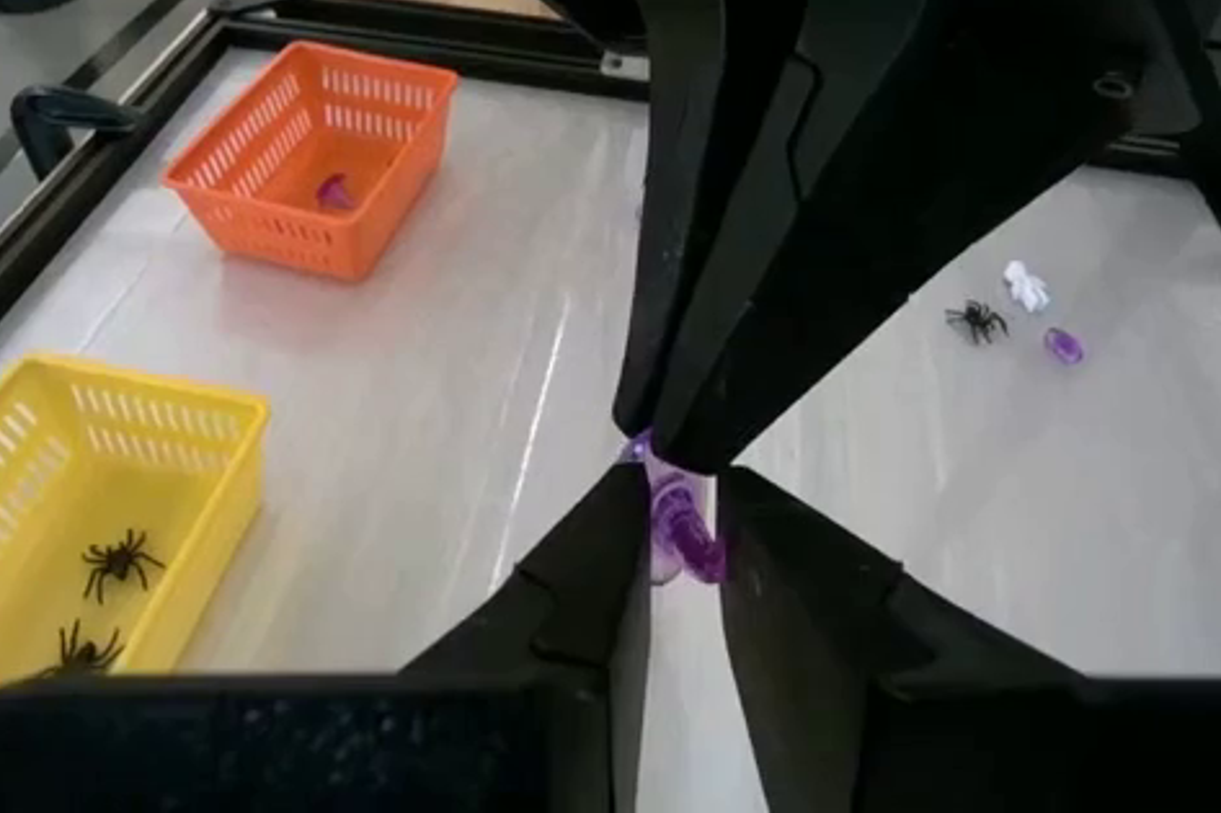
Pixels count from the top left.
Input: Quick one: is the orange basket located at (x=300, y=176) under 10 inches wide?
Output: Yes.
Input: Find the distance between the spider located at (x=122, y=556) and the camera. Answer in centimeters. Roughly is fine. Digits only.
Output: 35
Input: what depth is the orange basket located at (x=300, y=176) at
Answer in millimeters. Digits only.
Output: 523
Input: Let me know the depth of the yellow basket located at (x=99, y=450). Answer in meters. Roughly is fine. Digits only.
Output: 0.37
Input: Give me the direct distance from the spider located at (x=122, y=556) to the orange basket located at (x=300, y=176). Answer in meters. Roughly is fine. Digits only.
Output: 0.26
